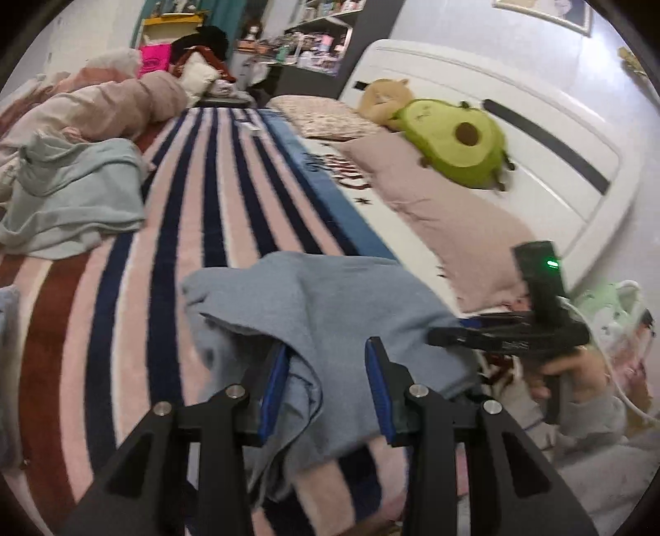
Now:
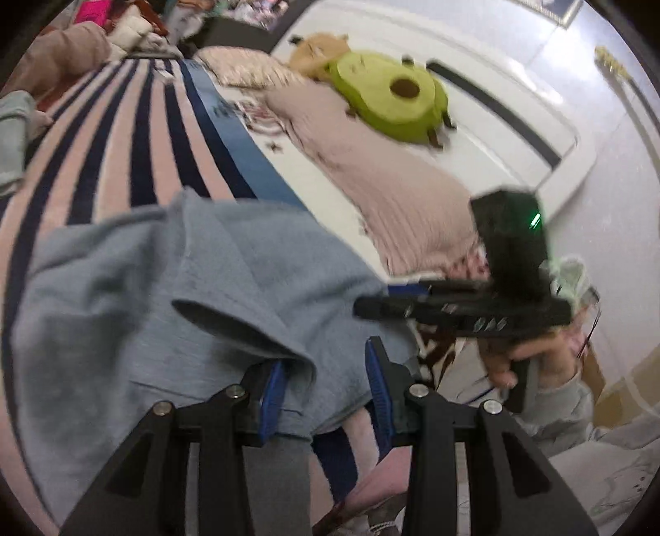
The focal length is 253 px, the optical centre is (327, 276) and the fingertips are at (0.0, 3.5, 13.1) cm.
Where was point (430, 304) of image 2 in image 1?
[480, 332]
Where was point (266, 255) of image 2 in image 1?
[376, 298]
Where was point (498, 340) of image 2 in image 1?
[530, 359]
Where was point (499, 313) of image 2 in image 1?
[528, 336]
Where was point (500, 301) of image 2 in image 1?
[535, 327]
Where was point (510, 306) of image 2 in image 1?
[539, 330]
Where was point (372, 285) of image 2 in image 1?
[448, 320]
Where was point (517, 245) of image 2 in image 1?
[538, 284]
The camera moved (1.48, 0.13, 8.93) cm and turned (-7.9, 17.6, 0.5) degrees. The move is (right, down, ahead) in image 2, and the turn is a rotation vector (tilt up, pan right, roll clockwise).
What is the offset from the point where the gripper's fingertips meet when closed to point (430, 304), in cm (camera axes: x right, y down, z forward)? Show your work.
Match in image 1: (480, 332)
Lens distortion: too large to triangulate
Estimated depth ≈ 15.0 cm
Right of the camera ≈ 6.5 cm
Down from the camera ≈ 1.8 cm
From the fingertips = (right, down, depth) − fingertips = (6.5, 1.8, 15.0) − (0.0, 3.5, 13.1) = (6.5, -1.7, 1.9) cm
If I closed now, would that point be between the fingertips? no
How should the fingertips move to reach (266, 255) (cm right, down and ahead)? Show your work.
Match in image 1: (376, 298)
Lens distortion: too large to triangulate
Estimated depth ≈ 19.3 cm
Right of the camera ≈ -4.8 cm
Down from the camera ≈ -1.7 cm
From the fingertips = (right, down, depth) − fingertips = (-4.8, -1.7, 19.3) − (0.0, 3.5, 13.1) = (-4.8, -5.2, 6.2) cm
If I closed now, would that point be between the fingertips? no
